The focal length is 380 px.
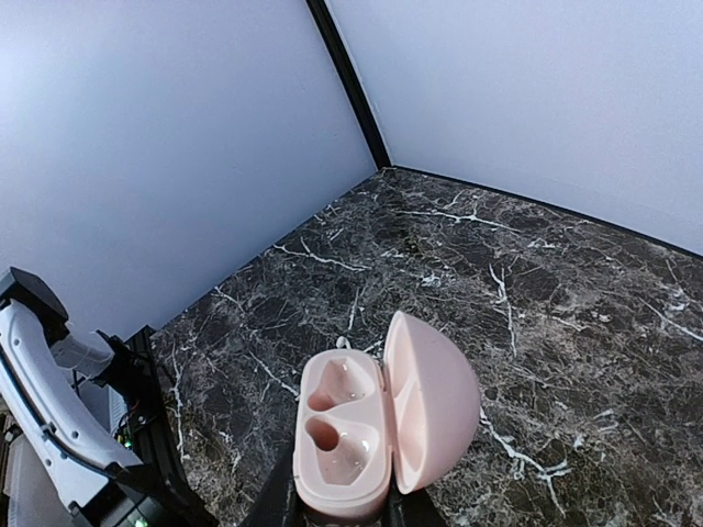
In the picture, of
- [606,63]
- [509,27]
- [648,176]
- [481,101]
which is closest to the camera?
[606,63]

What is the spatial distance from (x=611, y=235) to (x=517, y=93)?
26.8 centimetres

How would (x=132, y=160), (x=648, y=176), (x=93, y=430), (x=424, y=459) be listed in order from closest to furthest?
1. (x=424, y=459)
2. (x=93, y=430)
3. (x=648, y=176)
4. (x=132, y=160)

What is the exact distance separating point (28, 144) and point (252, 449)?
27.18 inches

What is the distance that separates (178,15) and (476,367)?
0.822 m

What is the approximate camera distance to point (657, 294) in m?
0.362

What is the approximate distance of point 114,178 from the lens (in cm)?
65.5

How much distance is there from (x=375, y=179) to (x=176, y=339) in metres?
0.584

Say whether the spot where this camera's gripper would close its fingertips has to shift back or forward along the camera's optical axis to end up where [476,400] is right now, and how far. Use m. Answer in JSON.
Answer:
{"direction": "back", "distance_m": 0.020}

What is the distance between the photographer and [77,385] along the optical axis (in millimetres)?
708

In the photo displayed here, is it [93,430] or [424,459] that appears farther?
[93,430]

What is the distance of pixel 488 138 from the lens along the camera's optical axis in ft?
2.102

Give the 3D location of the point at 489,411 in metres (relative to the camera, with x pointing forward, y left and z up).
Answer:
(0.365, -0.160, -0.159)

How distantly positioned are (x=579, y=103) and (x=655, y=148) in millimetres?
130

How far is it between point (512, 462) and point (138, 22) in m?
0.850

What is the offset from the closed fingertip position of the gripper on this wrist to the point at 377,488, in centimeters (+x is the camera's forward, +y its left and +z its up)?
(-2.8, -0.7, 0.8)

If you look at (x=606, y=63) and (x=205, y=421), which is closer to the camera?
(x=606, y=63)

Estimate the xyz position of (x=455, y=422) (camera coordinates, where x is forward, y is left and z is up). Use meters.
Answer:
(0.068, -0.023, -0.031)

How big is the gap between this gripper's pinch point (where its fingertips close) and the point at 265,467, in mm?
387

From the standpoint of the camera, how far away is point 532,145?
0.563m

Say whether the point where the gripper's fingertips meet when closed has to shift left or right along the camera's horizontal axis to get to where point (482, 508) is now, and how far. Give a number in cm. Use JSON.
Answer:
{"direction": "right", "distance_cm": 13.3}

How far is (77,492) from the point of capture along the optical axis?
18.3 centimetres

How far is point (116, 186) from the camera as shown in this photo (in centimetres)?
66.3

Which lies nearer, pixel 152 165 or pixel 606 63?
pixel 606 63

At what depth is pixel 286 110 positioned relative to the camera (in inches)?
31.82

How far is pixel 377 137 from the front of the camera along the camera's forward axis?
93.2 centimetres

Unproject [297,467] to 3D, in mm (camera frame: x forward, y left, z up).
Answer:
(71, 9, -42)
